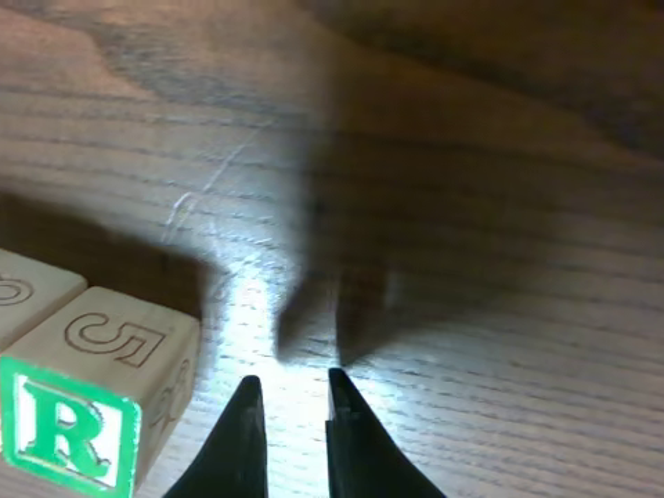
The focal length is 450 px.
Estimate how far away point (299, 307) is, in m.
0.100
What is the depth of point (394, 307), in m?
0.095
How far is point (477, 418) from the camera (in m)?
0.101
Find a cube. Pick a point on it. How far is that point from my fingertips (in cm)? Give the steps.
Where the fingertips would meet: pixel (281, 411), depth: about 9.5 cm
Cube: pixel (97, 371), depth: about 8.3 cm
Ahead = object depth - fingertip depth = 8.3 - 9.5 = -1.2 cm
Right of the fingertips: about -3.4 cm
Down from the fingertips: about -1.2 cm
Distance = sqrt(ahead^2 + right^2 + down^2) = sqrt((-1.2)^2 + (-3.4)^2 + (-1.2)^2) = 3.8 cm
